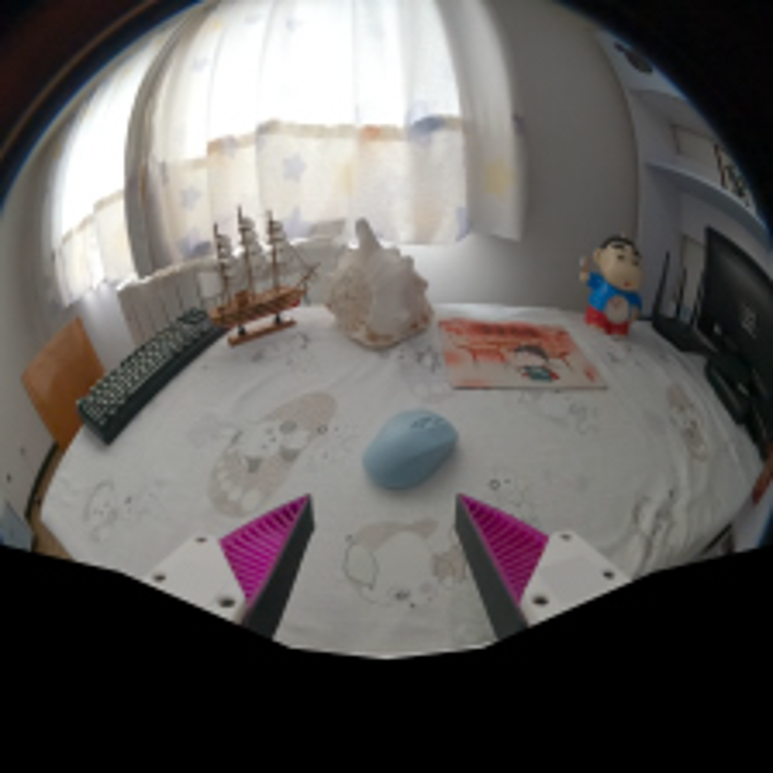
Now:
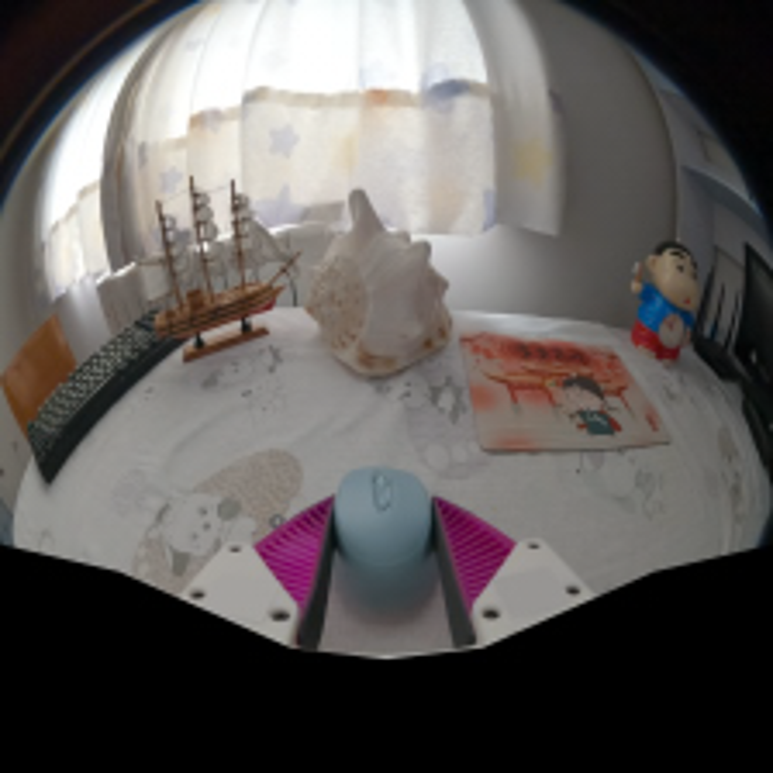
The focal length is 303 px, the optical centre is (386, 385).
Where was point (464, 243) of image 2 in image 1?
[441, 251]
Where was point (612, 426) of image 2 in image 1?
[551, 376]
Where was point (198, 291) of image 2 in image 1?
[244, 292]
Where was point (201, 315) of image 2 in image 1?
[247, 310]
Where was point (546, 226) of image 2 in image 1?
[510, 232]
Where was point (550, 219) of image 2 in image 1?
[513, 226]
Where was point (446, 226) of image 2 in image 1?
[428, 238]
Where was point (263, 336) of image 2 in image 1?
[292, 326]
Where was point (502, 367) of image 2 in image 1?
[468, 340]
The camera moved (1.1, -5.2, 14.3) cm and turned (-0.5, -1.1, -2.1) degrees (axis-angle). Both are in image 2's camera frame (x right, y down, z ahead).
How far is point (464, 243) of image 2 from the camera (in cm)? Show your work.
Match in image 1: (441, 251)
Lens distortion: too large to triangulate
Estimated depth: about 57.0 cm
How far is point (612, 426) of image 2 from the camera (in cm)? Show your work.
Match in image 1: (551, 376)
Lens distortion: too large to triangulate
Estimated depth: about 25.3 cm
